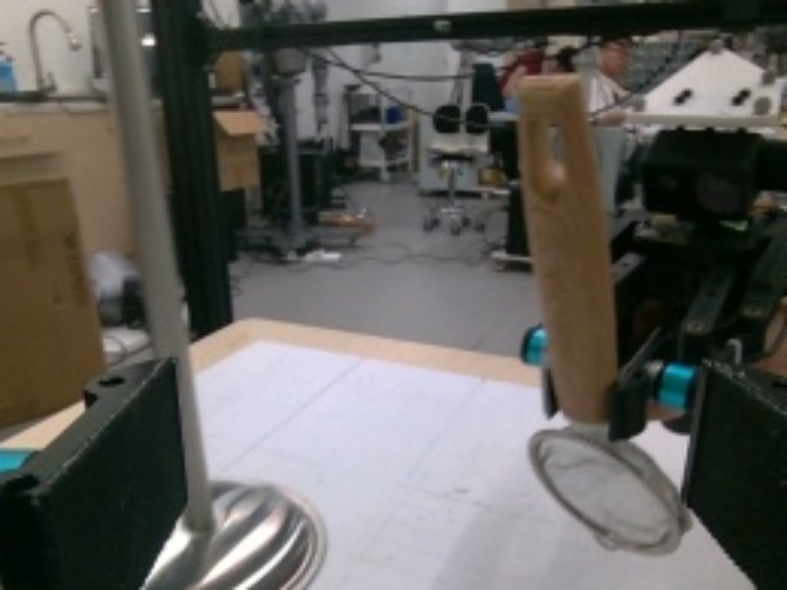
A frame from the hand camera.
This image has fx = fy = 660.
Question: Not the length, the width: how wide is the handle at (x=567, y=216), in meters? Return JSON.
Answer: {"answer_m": 0.021}

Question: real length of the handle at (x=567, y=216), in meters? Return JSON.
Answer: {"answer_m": 0.112}

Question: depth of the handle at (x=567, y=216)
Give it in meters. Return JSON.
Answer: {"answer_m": 0.186}

